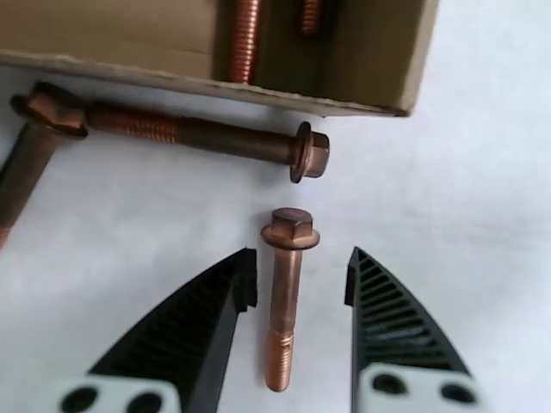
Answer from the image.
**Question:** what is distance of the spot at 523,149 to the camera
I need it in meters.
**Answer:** 0.170 m

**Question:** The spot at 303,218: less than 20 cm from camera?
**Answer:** yes

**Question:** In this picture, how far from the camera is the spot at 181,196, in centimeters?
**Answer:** 14.4 cm

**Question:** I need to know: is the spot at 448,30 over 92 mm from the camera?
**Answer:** yes

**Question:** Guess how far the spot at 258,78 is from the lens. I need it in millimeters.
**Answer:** 140 mm

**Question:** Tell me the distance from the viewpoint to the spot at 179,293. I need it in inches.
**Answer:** 4.1 in

